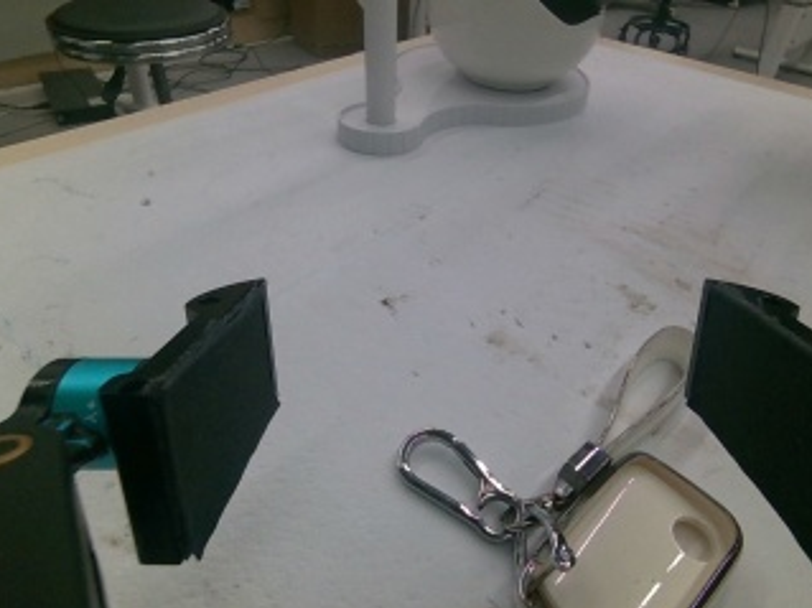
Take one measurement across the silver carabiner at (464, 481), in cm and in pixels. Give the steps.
Real size ≈ 1.9 cm
Endpoints: (445, 506), (481, 460)
Apparent size = √((481 - 445)² + (506 - 460)²) = 58 px
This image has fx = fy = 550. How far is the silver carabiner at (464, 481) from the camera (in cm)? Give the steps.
Distance = focal length · real size / apparent size = 550 · 1.9 / 58 = 18.0 cm
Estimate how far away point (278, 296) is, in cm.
24.7
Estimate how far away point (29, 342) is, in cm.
21.6
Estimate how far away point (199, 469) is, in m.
0.075
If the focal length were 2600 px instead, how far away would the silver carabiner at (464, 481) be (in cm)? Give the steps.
Distance = focal length · real size / apparent size = 2600 · 1.9 / 58 = 85.2 cm
